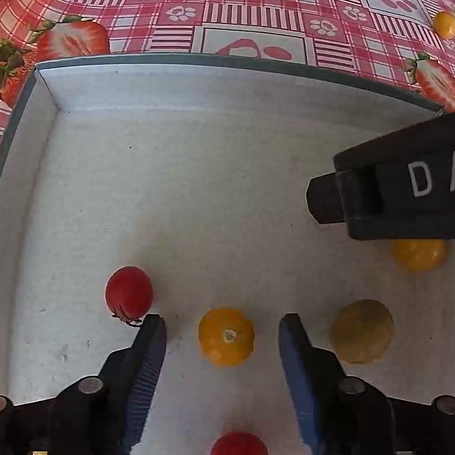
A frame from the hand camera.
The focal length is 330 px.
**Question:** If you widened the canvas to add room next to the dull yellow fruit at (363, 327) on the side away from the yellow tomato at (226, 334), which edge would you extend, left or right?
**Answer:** Right

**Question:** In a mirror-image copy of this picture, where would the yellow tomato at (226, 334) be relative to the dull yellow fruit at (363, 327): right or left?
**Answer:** Right

